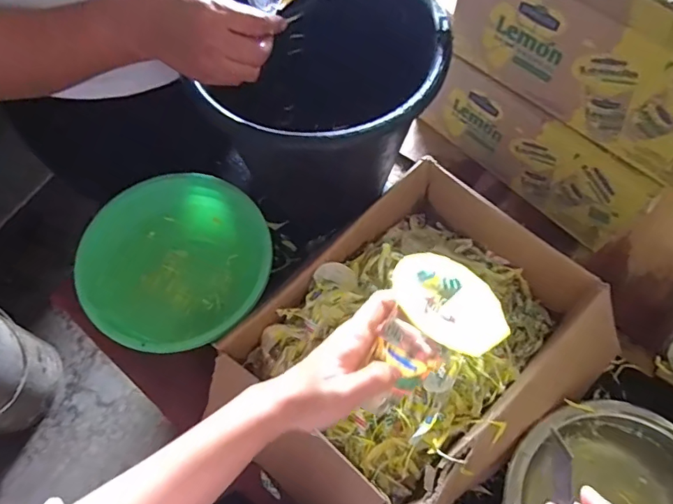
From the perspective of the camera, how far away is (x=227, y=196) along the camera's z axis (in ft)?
2.126

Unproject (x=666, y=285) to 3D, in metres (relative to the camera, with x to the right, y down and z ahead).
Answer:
(0.435, 0.048, 0.652)

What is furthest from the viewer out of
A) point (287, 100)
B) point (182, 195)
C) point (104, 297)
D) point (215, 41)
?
point (287, 100)

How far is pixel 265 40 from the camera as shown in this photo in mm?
456

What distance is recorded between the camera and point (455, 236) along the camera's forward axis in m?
0.661

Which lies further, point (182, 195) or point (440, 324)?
point (182, 195)

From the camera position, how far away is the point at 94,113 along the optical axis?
126.6cm

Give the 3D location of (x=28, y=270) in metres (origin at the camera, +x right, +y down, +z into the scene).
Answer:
(-0.850, 0.055, 1.316)

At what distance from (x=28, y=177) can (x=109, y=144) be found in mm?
218

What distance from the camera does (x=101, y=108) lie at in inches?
50.09

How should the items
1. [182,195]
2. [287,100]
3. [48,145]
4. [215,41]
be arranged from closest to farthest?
[215,41] → [182,195] → [287,100] → [48,145]

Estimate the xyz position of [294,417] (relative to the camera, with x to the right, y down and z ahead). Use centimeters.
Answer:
(-2.9, 11.3, 31.7)

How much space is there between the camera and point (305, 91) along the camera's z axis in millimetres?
747

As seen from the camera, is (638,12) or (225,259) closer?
(638,12)

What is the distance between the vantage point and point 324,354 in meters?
0.331

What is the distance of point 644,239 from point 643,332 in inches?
6.21

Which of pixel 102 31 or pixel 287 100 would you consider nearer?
pixel 102 31

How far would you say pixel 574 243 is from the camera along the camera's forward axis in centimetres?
69.0

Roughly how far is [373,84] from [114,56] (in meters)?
0.364

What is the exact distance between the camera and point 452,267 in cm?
33.0

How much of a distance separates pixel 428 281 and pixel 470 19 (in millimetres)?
438

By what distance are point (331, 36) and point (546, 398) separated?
53.3cm

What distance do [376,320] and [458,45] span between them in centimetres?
46.0
